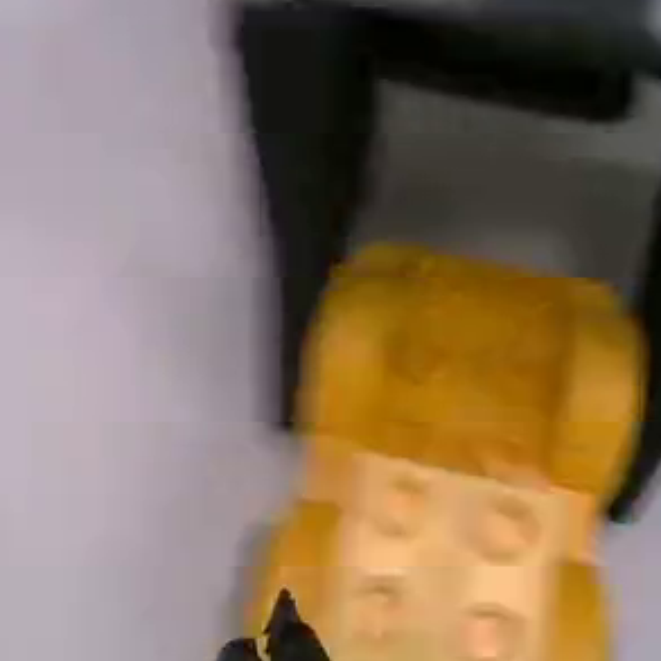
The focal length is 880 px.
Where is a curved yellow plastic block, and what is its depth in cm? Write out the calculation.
Position in the image: (472, 389)
Edge pixels: (300, 497), (594, 556)
Apparent size = √((594 − 300)² + (556 − 497)²) = 300 px
Physical size ≈ 5.0 cm
Depth = focal length × physical size ÷ apparent size = 880 × 5.0 ÷ 300 = 14.7 cm
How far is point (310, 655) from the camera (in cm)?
8.4
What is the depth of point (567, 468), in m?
0.14
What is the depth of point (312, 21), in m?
0.14
